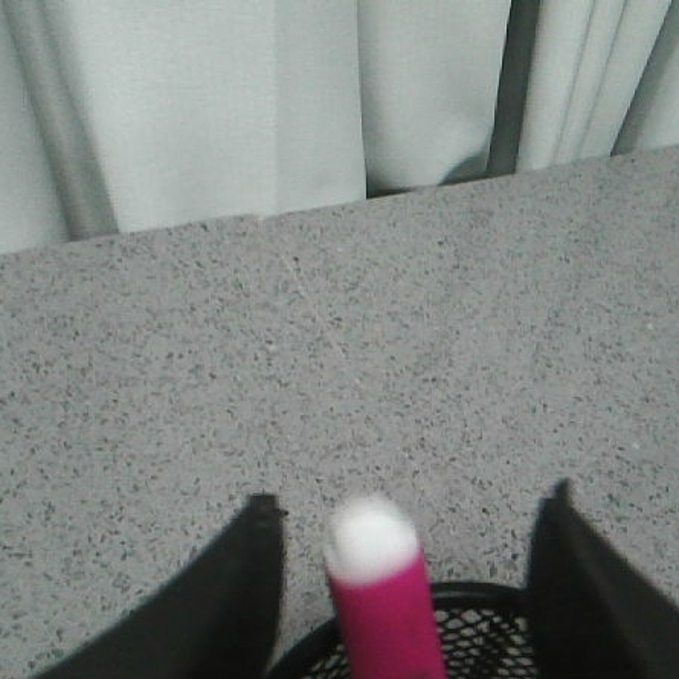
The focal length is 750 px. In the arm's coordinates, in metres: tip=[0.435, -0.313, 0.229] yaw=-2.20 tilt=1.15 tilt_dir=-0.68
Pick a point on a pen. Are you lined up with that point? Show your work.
Pen: at (386, 618)
Spot straight below the gripper: (409, 551)
Error right in the image ≈ -0.003 m
Error up in the image ≈ -0.008 m
Image right, in the arm's axes = (cos(yaw), sin(yaw)) = (cos(-2.20), sin(-2.20)) = (-0.589, -0.808)
Image up, in the arm's axes = (-sin(yaw), cos(yaw)) = (0.808, -0.589)
Move = error right × image right + error up × image up = -0.003 × (-0.589, -0.808) + (-0.008) × (0.808, -0.589) = (-0.005, 0.007) m
Goal = tip + move = (0.435, -0.313) + (-0.005, 0.007) = (0.430, -0.306) m
Length of the move = √((-0.005)² + 0.007²) = 0.009 m
Lined up (within 0.02 m)? 0.009 < 0.02, so yes
